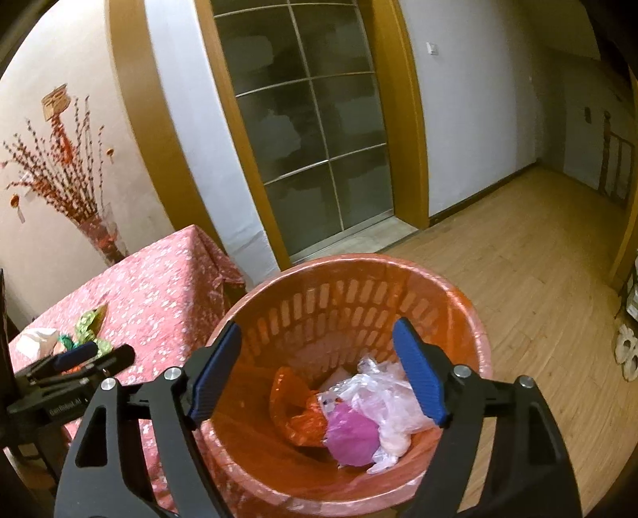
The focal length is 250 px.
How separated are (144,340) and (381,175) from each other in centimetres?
180.5

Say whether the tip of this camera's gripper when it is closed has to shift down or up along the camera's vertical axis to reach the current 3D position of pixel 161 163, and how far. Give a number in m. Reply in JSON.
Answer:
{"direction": "up", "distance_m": 0.416}

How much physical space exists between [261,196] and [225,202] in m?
0.165

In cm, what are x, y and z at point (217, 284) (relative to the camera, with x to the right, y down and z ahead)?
(-21.5, 5.3, 49.5)

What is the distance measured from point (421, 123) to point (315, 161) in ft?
2.473

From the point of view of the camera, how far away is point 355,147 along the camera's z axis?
153.5 centimetres

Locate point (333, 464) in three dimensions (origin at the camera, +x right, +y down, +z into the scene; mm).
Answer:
(25, 319, 285)

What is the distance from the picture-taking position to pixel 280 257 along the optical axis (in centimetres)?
121.2

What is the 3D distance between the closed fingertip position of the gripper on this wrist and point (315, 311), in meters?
0.214

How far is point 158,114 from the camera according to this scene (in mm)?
678

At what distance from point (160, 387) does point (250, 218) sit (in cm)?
107.1

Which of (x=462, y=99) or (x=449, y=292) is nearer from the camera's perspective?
(x=449, y=292)

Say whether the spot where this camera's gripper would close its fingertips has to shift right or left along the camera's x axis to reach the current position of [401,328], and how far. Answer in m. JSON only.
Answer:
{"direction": "right", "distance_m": 0.037}

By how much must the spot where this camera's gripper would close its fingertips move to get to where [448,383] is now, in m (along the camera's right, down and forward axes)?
(0.043, 0.006, -0.062)

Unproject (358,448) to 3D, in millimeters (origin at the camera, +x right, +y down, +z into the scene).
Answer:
(53, 242, 244)

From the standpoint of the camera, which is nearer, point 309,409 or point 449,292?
point 449,292

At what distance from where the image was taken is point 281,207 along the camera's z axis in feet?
4.821

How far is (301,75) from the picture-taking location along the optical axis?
45.49 inches

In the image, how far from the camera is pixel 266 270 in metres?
1.219

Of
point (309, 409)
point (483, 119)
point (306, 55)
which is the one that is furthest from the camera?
point (483, 119)

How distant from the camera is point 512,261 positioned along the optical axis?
4.075 ft

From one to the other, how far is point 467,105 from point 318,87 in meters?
1.321

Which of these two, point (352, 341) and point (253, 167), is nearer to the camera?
point (352, 341)

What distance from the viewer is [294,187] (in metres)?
1.453

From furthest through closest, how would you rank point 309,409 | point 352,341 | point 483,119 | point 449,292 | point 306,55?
point 483,119, point 306,55, point 352,341, point 309,409, point 449,292

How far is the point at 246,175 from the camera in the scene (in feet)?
3.206

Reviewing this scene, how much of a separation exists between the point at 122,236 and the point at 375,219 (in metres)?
1.686
